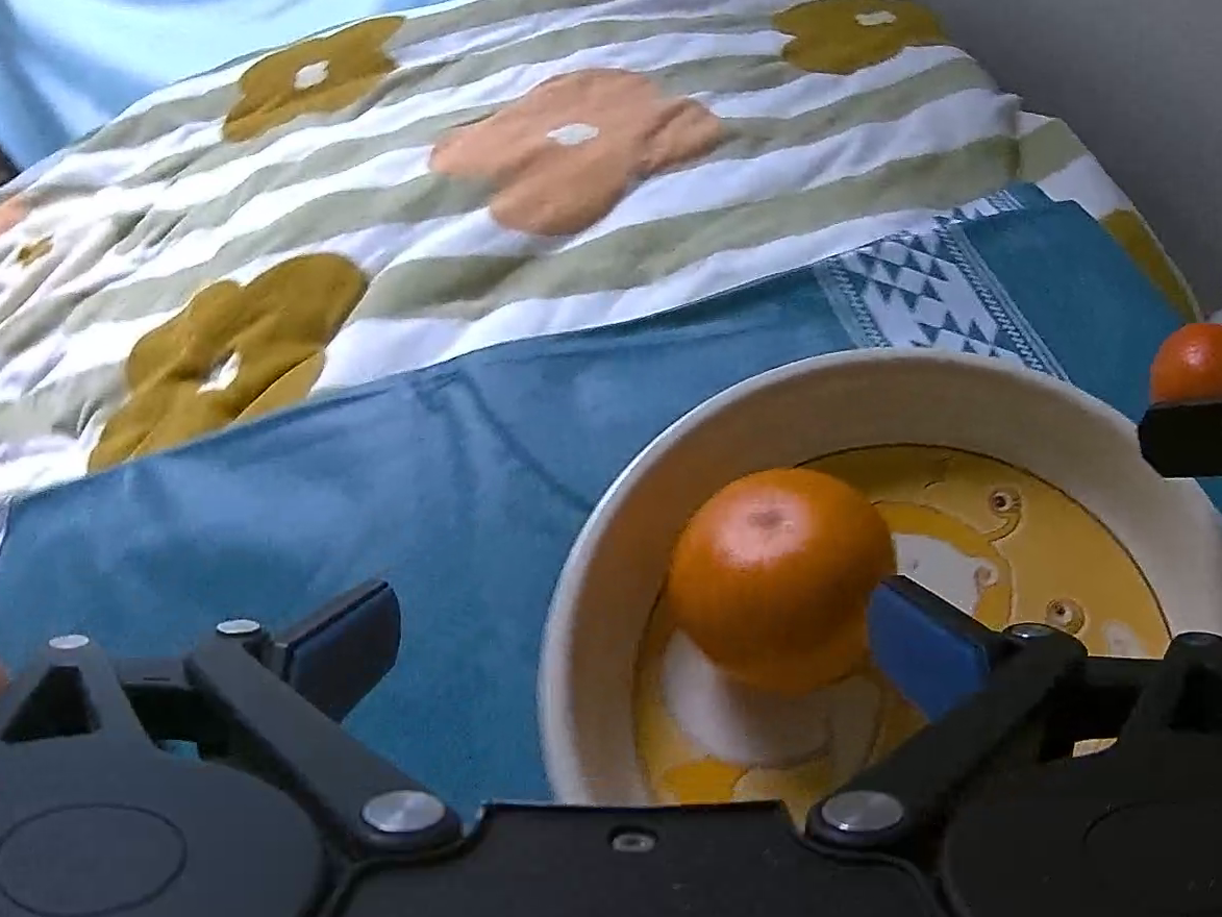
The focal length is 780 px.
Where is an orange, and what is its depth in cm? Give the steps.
Pixel: (777, 566)
Opposite edges: (740, 681), (815, 472)
Span in the image = √((815 − 740)² + (681 − 472)²) = 222 px
Actual span ≈ 5.6 cm
Depth = focal length × actual span / span in the image = 780 × 5.6 / 222 = 19.7 cm
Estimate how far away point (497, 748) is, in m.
0.202
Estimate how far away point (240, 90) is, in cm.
94.7
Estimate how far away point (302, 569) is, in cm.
24.7
